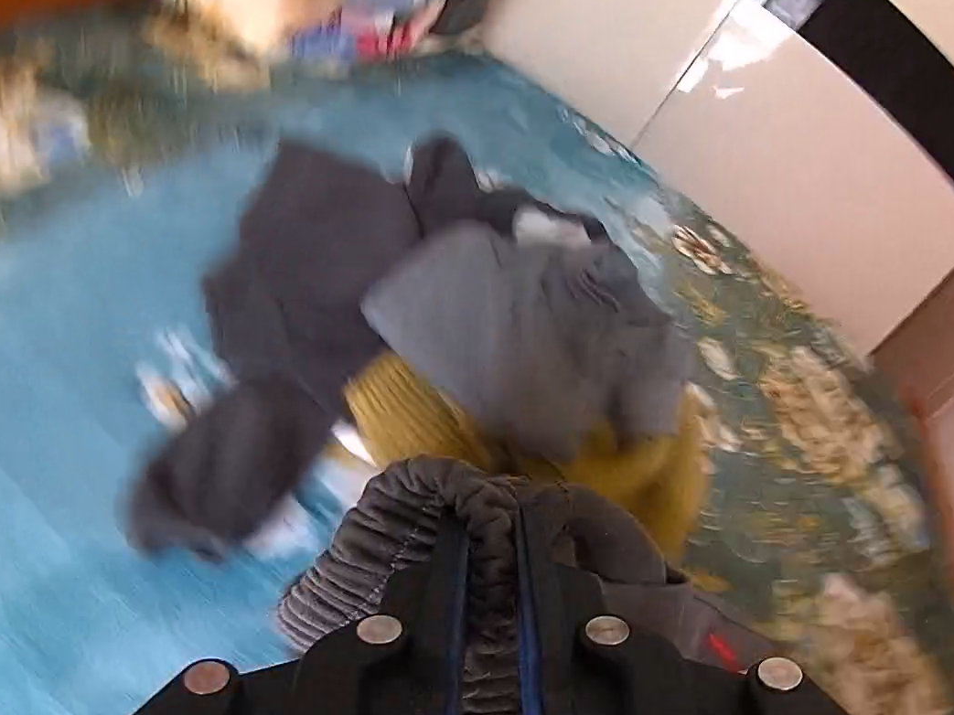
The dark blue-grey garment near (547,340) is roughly 23.6 cm across.
